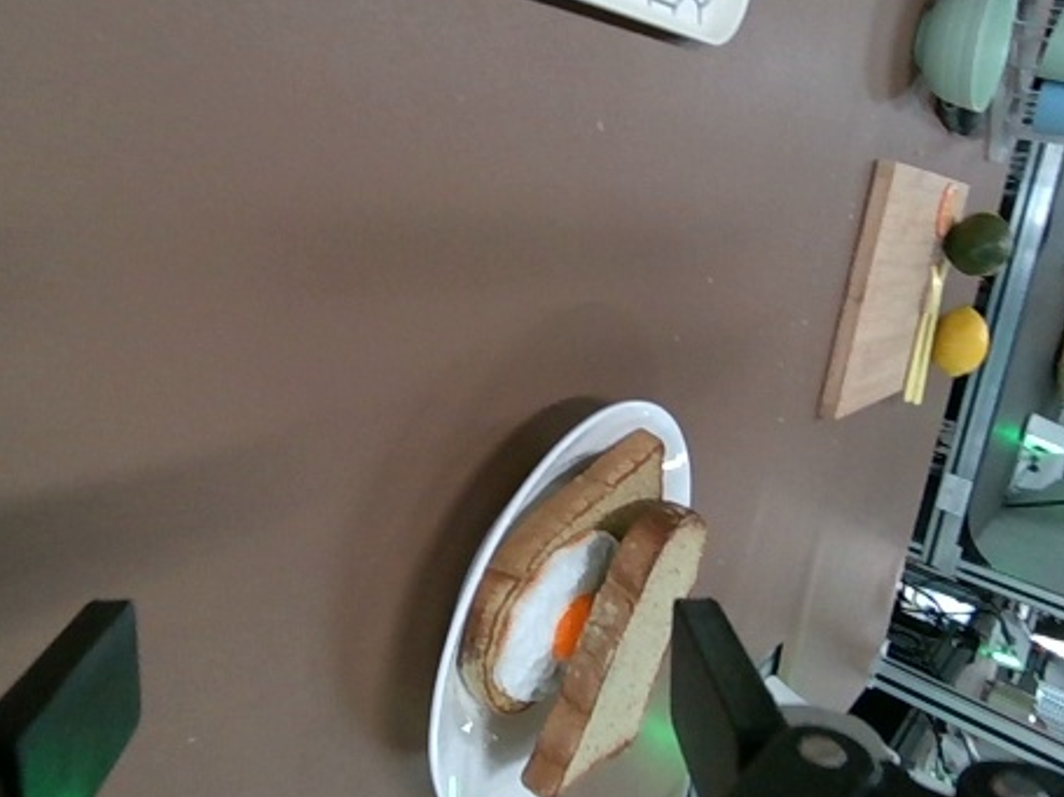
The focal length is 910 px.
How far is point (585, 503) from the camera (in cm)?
44.1
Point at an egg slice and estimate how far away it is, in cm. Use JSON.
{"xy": [553, 606], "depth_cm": 43.0}
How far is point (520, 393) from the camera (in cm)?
42.6
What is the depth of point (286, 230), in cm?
29.5
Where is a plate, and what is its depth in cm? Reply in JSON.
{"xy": [480, 746], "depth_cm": 44.8}
